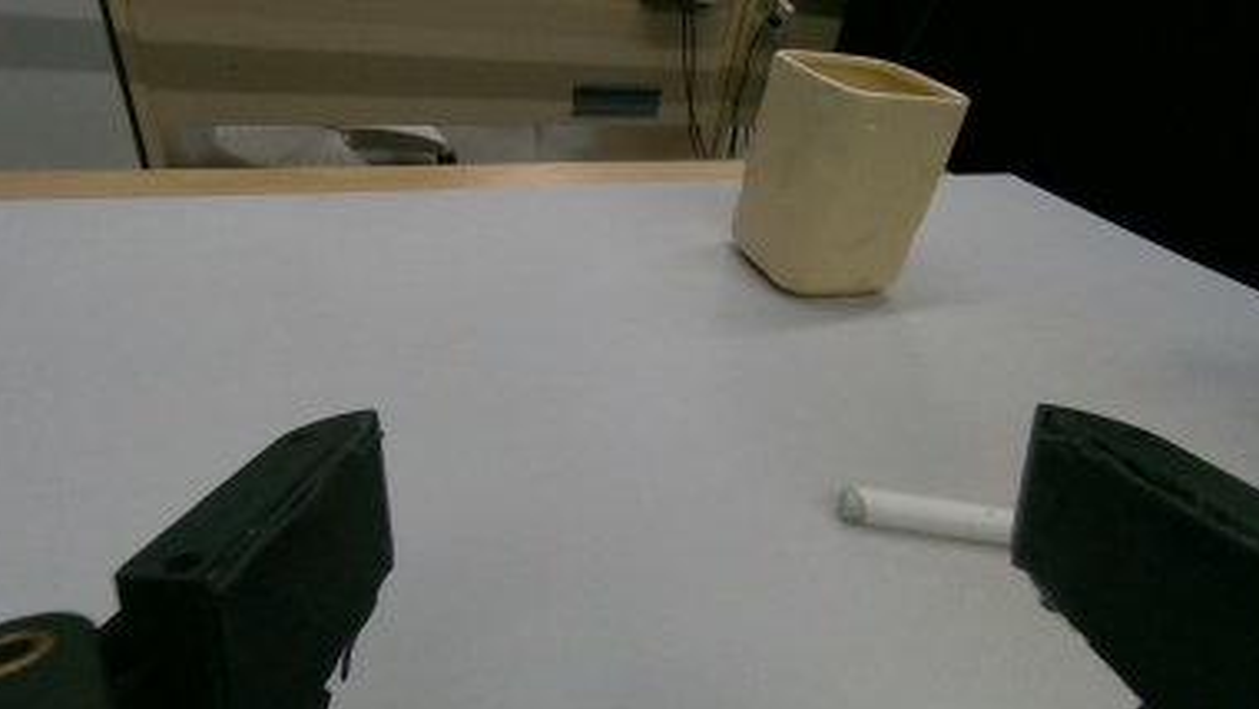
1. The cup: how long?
~14.1 cm.
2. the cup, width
~9.7 cm.
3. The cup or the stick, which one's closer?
The stick.
